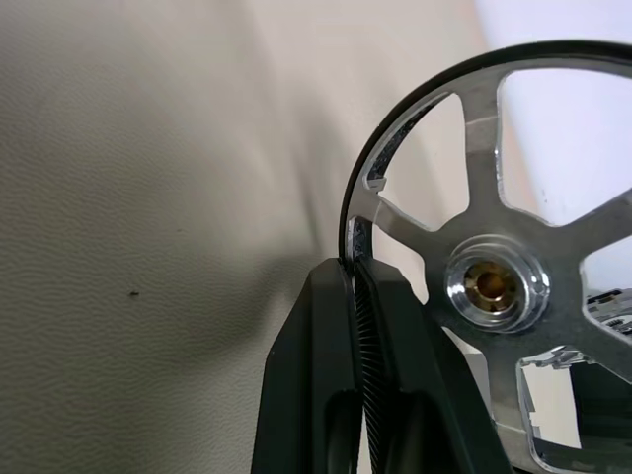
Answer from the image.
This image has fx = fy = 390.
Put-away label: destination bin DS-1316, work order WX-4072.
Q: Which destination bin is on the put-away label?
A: Bin DS-1316.
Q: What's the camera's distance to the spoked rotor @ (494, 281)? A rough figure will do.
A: ~76 mm.
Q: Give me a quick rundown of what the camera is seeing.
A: Black gripper fingers are at the edge of a silver spoked wheel with a dark rim. A beige, lightly textured surface fills the left side, with a bright white area at the upper right. Some shiny metal and dark parts show behind the wheel at the lower right.
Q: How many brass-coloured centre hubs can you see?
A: There is one brass-coloured hub centre in view.
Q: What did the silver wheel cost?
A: Can't tell its cost from a photo.
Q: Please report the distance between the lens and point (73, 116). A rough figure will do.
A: ~71 mm.
